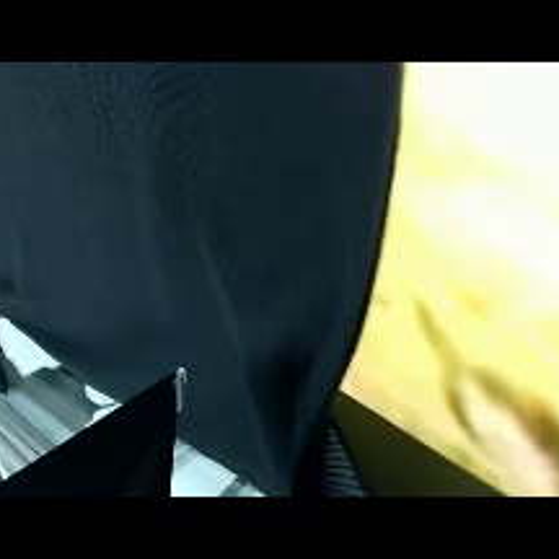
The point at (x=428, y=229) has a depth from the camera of 6.1 in.
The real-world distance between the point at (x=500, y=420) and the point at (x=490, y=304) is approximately 1.5 in.
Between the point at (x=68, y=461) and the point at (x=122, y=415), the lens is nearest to the point at (x=68, y=461).
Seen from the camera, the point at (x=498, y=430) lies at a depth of 6.7 in.
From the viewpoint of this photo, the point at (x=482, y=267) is 5.9 in away.
